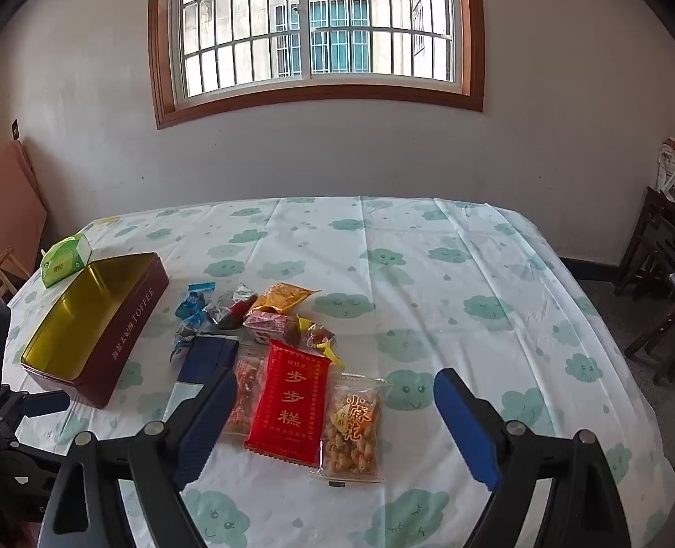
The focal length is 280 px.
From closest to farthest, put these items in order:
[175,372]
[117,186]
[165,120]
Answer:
[175,372] → [165,120] → [117,186]

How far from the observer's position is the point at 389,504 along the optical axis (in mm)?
150

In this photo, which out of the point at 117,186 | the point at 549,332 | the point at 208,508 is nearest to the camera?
the point at 208,508

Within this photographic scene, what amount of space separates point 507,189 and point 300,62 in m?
1.141

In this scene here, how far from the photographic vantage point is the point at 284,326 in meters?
0.260

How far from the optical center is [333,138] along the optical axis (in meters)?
1.108

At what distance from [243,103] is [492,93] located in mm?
1094

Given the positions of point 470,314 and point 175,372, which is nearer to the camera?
point 175,372

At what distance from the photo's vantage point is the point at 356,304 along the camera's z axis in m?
0.329

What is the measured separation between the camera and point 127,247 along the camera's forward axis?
475 mm

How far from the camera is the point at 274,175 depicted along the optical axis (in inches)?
47.84

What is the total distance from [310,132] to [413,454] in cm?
120.2

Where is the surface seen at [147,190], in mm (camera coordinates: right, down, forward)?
(-1059, -490, 1264)

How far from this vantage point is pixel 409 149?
110.9 centimetres

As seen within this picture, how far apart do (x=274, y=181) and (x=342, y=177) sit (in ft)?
1.042

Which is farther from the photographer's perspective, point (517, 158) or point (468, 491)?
point (517, 158)

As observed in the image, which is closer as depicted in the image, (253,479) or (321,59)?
(253,479)

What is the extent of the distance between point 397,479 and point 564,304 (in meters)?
0.341

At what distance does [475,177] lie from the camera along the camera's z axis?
3.737 feet

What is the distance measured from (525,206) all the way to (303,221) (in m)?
1.240

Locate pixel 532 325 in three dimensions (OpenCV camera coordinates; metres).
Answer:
(0.246, 0.060, 0.287)

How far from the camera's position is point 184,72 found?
1.053 metres

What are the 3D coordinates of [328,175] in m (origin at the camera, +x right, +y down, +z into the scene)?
(-0.040, -0.442, 1.205)
